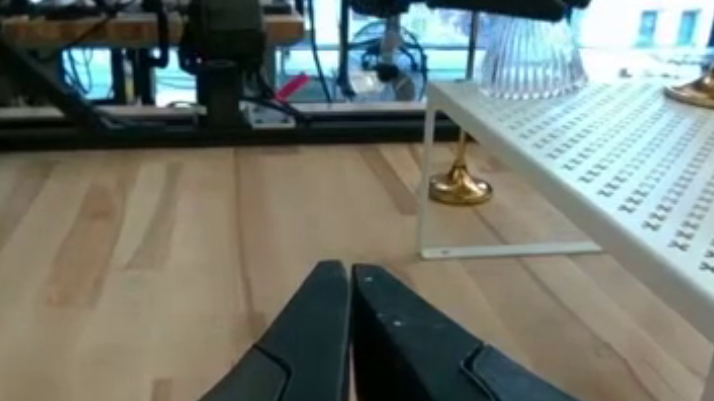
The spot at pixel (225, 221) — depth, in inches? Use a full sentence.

Along the camera's viewing axis, the spot at pixel (225, 221) is 21.9 in out.

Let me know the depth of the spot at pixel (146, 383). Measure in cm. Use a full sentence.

In camera coordinates, the spot at pixel (146, 383) has a depth of 35.7 cm.

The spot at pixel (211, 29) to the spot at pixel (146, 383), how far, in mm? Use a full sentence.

The segment joining the spot at pixel (211, 29) and the spot at pixel (146, 383) has a length of 420 mm.

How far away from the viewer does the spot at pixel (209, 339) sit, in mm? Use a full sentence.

The depth of the spot at pixel (209, 339) is 399 mm.

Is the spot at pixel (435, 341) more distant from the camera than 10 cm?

no

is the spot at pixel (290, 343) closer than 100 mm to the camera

yes

